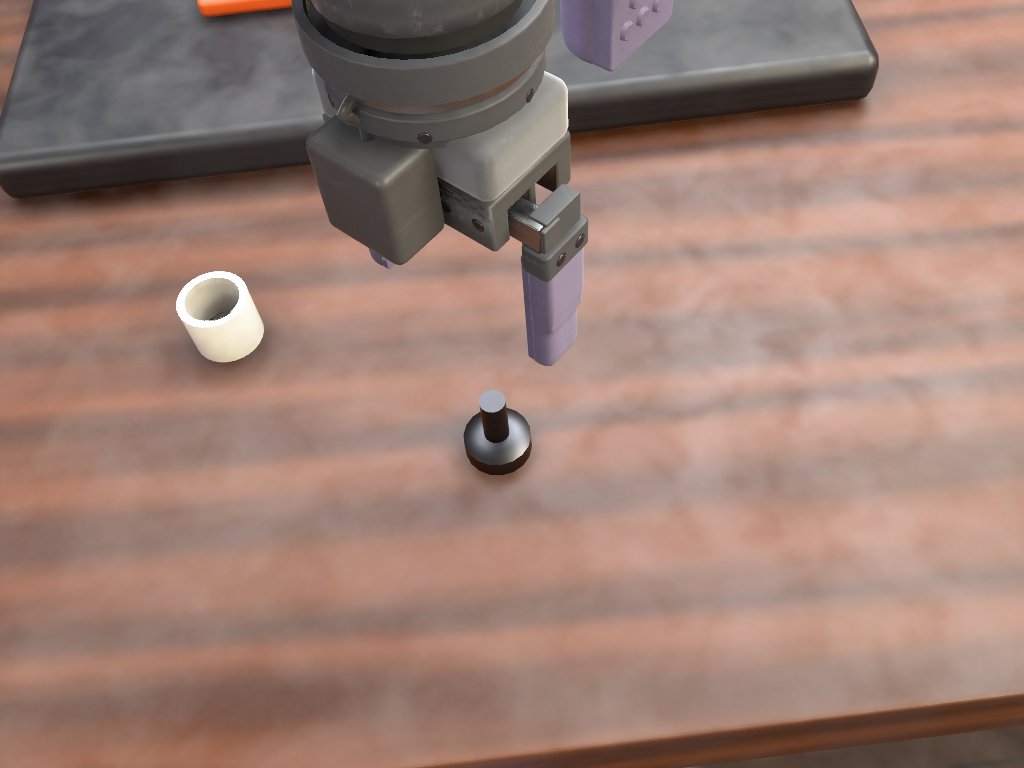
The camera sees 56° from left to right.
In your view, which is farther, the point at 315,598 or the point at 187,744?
the point at 315,598

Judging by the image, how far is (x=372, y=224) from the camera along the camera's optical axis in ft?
0.91

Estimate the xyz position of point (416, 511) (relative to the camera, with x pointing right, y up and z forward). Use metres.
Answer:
(-0.044, -0.059, 0.444)

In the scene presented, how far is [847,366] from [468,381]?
0.19 m

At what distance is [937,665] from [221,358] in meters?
0.36

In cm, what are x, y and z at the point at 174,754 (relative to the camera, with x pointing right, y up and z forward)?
(-13.7, -15.0, 39.0)

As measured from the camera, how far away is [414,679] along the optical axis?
40.1 centimetres

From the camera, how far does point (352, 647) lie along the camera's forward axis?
41.0 cm

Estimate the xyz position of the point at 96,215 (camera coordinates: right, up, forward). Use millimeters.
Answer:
(-243, 99, 563)

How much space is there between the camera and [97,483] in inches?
18.20

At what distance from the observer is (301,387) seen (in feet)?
1.59

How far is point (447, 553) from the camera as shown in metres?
0.43

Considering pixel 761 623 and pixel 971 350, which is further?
pixel 971 350

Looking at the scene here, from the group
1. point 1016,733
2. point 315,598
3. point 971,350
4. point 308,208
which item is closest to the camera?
point 315,598

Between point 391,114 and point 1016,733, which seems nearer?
point 391,114

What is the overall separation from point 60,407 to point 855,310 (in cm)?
40.8

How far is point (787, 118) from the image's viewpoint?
573mm

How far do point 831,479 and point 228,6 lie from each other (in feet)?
1.49

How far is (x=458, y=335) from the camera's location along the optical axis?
1.636ft

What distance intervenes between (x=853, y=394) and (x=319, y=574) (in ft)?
0.87

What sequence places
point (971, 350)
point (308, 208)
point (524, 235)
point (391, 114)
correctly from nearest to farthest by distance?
1. point (391, 114)
2. point (524, 235)
3. point (971, 350)
4. point (308, 208)

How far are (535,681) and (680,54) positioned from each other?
1.198 feet

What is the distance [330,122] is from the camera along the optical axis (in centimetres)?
27.3
